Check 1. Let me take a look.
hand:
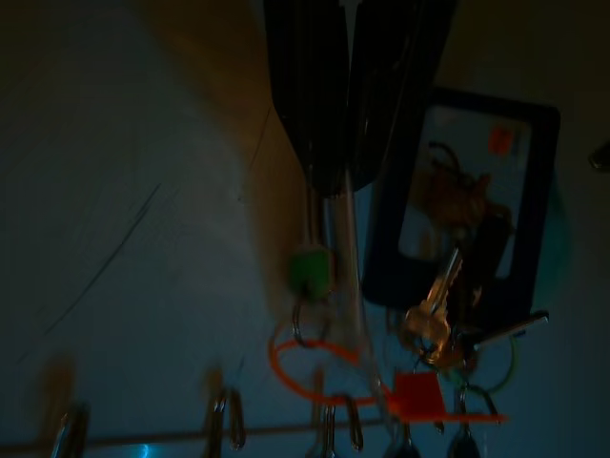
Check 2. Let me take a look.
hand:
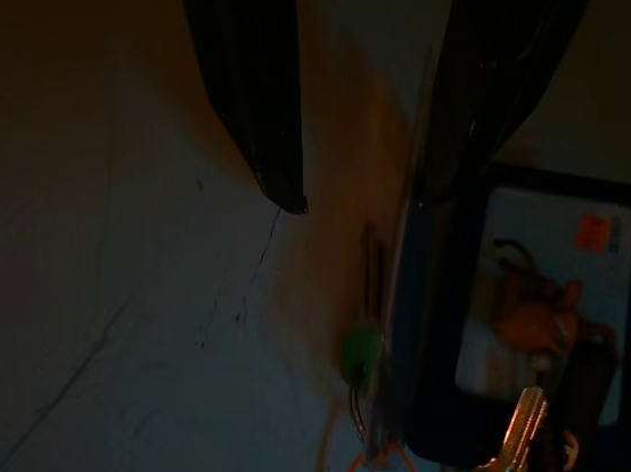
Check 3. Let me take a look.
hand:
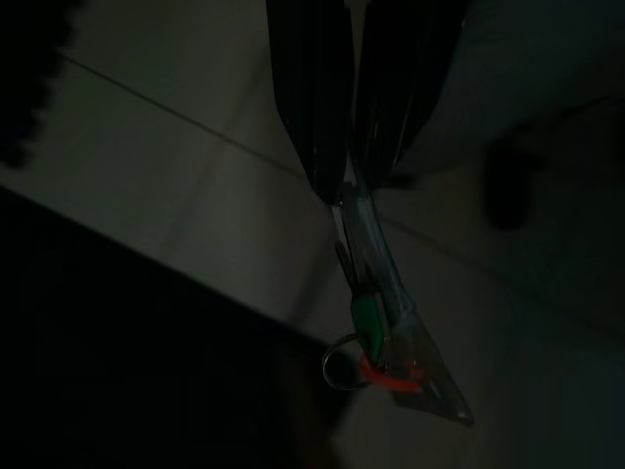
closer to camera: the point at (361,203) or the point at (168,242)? The point at (361,203)
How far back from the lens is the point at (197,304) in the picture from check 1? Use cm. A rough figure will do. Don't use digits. Thirteen centimetres
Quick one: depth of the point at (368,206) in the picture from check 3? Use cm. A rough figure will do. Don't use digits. Nine centimetres
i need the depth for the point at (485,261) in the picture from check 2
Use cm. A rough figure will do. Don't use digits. Thirteen centimetres
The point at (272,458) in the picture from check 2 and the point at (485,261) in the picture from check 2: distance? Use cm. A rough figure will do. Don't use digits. Eight centimetres
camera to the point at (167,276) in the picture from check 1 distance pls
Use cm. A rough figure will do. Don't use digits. Thirteen centimetres
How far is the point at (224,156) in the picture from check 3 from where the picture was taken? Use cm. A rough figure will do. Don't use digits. Sixty-four centimetres
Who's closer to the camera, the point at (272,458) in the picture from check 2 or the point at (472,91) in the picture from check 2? The point at (472,91) in the picture from check 2
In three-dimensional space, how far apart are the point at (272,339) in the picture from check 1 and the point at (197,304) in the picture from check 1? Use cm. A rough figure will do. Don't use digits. Three centimetres
